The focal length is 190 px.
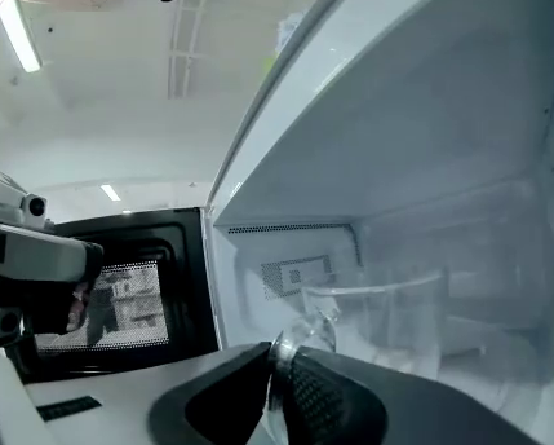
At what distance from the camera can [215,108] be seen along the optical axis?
2.687 metres

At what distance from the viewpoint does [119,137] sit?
208.3 centimetres

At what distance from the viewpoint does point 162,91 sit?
7.579ft

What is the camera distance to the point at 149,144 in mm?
2258

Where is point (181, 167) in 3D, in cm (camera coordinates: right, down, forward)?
(-126.4, -74.7, 243.4)

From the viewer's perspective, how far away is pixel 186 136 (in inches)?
98.09

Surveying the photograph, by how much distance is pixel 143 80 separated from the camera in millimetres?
2039

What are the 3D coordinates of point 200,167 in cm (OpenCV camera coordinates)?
(-103.4, -76.1, 255.1)

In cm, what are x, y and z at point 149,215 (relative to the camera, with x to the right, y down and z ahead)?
(-15.6, -1.1, 21.5)

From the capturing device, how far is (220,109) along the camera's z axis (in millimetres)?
2720

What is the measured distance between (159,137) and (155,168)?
44.7cm

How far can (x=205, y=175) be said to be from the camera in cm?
257.6

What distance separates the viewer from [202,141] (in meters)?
2.582

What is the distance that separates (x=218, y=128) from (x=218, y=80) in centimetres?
72.1
